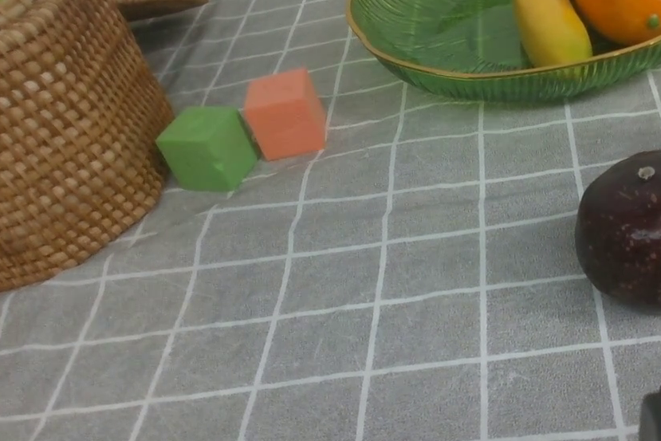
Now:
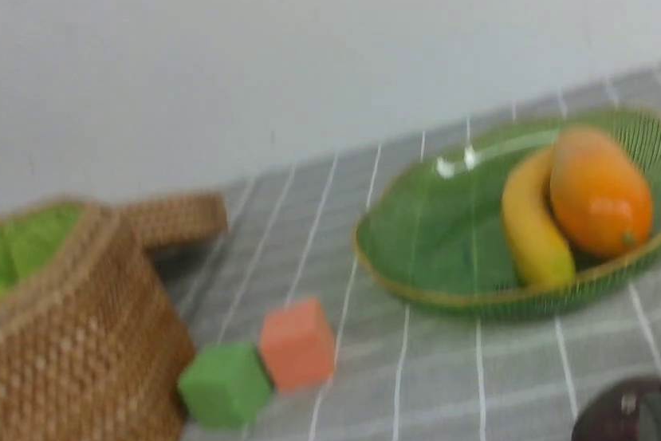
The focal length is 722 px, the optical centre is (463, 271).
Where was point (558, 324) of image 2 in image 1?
[568, 110]
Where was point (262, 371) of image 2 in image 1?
[248, 137]
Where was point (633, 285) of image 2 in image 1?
[652, 75]
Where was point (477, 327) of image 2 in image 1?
[479, 110]
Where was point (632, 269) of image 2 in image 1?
[655, 55]
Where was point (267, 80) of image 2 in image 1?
out of view
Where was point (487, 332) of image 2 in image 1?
[491, 115]
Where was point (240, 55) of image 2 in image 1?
out of view
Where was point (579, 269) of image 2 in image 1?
[596, 53]
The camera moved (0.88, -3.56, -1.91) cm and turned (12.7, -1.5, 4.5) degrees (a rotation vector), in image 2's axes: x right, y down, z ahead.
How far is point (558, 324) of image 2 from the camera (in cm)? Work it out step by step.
Match in image 1: (568, 110)
Lens distortion: small
Without the rotation = (568, 110) rotated by (-12.7, 1.5, -4.5) degrees = (578, 264)
Disparity in y = 264 − 324 = -60 px
Pixels from centre = 264 − 271 = -7 px
Depth = (focal length × move down − pixels from centre × move ahead) / disparity = (722 × (-3.56) − (-7) × (-1.91)) / (-60) = (-2570.32 − 13.37) / (-60) = -2583.69 / (-60) = 43.1 cm
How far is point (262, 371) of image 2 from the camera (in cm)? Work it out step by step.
Match in image 1: (248, 137)
Lens distortion: small
Without the rotation = (248, 137) rotated by (-12.7, 1.5, -4.5) degrees = (268, 315)
Disparity in y = 315 − 371 = -56 px
Pixels from centre = 315 − 271 = 44 px
Depth = (focal length × move down − pixels from centre × move ahead) / disparity = (722 × (-3.56) − 44 × (-1.91)) / (-56) = (-2570.32 − (-84.04)) / (-56) = -2486.28 / (-56) = 44.4 cm
